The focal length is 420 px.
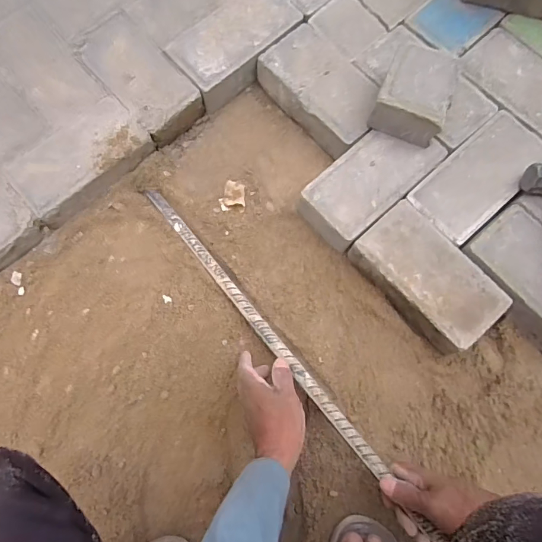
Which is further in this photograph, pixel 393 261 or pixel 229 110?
pixel 229 110

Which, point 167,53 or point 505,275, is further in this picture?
point 167,53

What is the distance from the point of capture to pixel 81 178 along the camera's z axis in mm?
622

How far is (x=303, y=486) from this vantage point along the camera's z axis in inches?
21.34

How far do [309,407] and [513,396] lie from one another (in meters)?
0.286

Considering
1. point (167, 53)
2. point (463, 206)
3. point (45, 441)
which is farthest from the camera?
point (167, 53)

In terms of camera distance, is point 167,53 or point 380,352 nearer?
point 380,352

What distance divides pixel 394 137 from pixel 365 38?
0.603ft

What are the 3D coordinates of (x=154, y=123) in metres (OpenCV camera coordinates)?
(-0.180, -0.221, 0.654)

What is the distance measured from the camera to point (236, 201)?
0.660 meters

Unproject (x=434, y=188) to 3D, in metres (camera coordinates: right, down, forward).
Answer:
(0.232, -0.113, 0.622)

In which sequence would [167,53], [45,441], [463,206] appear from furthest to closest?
1. [167,53]
2. [463,206]
3. [45,441]

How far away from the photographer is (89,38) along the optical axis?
2.286ft

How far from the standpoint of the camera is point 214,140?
0.710 meters

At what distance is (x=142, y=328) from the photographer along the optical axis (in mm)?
605

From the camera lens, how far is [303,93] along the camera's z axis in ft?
2.182

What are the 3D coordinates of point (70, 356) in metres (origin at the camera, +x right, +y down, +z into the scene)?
(-0.293, 0.127, 0.590)

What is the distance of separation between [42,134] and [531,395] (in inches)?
31.94

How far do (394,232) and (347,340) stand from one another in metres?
0.164

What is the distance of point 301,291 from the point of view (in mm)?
627

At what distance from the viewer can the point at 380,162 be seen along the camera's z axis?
2.064 ft

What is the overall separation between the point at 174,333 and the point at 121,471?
0.199 metres

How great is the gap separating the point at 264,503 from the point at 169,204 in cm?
45.9
